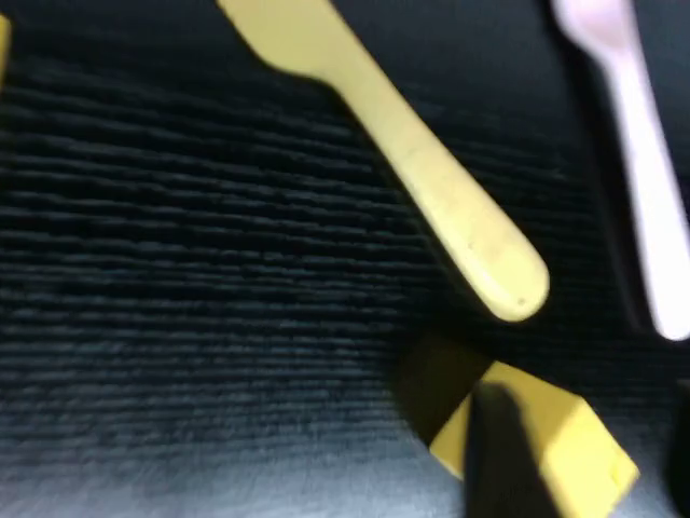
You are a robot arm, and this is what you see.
**Question:** Looking at this photo, what's the depth of the surface at column 203, row 433? Report lengths in millimetres.
**Answer:** 169 millimetres

**Question:** What's the z-distance of the surface at column 151, row 482 from the camera? Report lengths in millimetres.
**Answer:** 161 millimetres

**Question:** When you look at this picture and think about how far things are from the camera, which would you say is nearer, the surface at column 119, row 390 or the surface at column 346, row 479?
**Answer:** The surface at column 119, row 390

**Question:** What's the range from the camera to the surface at column 328, row 490? Report lengths in millimetres.
**Answer:** 183 millimetres

**Question:** depth from camera for the surface at column 261, row 474
Report lengths in millimetres.
**Answer:** 174 millimetres

**Question:** Estimate how far from the lens the surface at column 142, row 479 is. Report lengths in millimetres.
**Answer:** 160 millimetres

